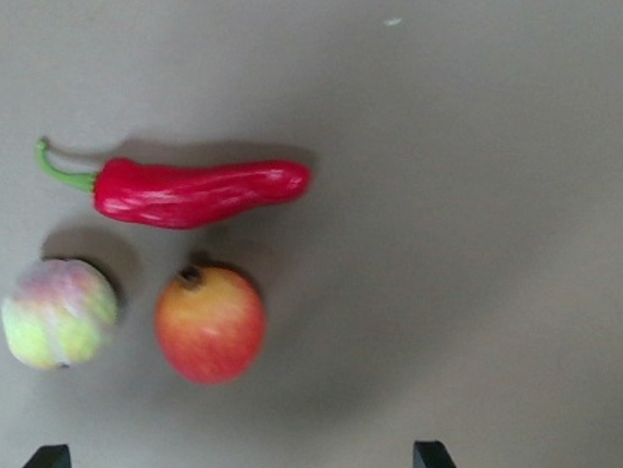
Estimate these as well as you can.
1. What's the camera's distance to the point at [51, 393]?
479 mm.
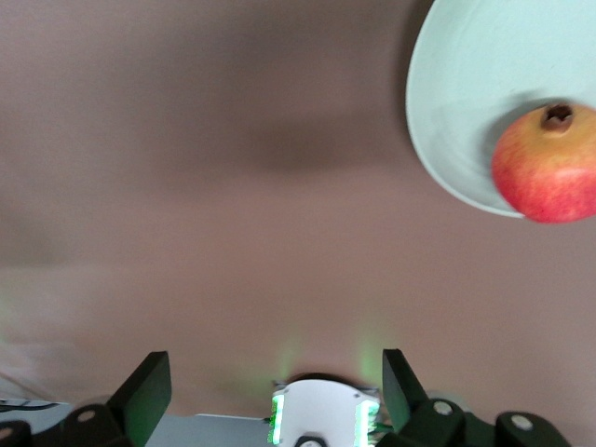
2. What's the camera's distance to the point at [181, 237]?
418 mm.
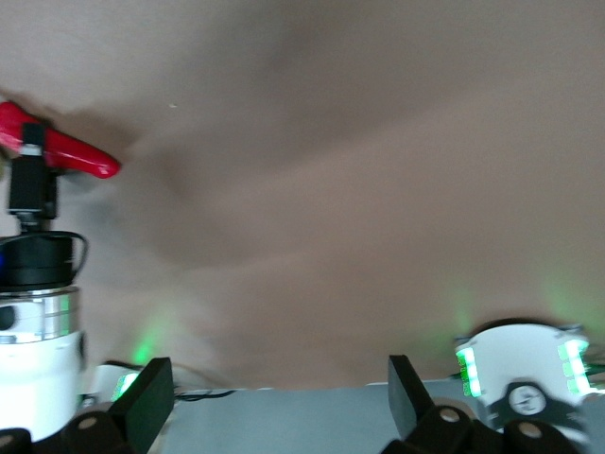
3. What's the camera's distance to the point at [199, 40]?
318 mm.
